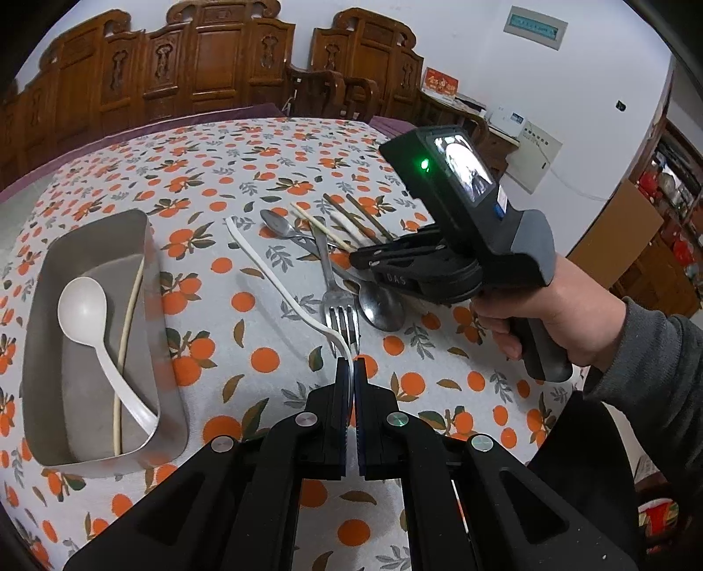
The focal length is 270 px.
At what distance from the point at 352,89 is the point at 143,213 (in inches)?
34.82

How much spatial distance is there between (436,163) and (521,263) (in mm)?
69

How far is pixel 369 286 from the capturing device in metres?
0.250

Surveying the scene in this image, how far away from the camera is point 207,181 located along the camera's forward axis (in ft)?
1.035

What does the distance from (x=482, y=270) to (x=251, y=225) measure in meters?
0.239

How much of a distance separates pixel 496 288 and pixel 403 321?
114mm

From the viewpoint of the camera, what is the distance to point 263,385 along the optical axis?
17.8 cm

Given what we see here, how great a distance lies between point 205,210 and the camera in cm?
27.6

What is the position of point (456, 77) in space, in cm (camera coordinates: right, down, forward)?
(72.0, -150.8, 127.1)

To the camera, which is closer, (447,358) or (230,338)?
(230,338)

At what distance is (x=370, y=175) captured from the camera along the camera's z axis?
16.96 inches

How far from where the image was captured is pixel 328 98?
0.680 metres

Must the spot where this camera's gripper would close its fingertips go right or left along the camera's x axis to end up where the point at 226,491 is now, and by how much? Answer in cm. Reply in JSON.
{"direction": "left", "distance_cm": 3.2}

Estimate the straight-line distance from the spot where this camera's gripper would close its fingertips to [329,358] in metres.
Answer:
0.078

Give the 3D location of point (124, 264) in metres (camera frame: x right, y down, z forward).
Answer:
(-0.227, -0.035, 0.199)

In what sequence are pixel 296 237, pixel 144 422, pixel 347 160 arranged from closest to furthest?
1. pixel 144 422
2. pixel 296 237
3. pixel 347 160

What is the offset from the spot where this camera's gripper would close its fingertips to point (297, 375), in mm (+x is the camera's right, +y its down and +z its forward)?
(-39, 22, 60)

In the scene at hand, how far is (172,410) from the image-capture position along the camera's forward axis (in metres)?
0.122

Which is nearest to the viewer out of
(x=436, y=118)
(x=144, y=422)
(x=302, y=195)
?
(x=144, y=422)

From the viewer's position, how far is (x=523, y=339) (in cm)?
17.6

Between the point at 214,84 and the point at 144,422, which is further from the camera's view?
the point at 214,84

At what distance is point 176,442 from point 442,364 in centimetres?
21.7

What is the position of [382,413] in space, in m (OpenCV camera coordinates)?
(0.011, 0.040, 0.089)

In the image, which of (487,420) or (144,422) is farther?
(487,420)

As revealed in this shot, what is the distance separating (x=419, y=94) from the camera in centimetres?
124.3

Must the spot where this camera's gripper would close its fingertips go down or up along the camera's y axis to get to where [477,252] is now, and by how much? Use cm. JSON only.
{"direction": "up", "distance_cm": 6.0}

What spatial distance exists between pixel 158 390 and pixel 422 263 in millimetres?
172
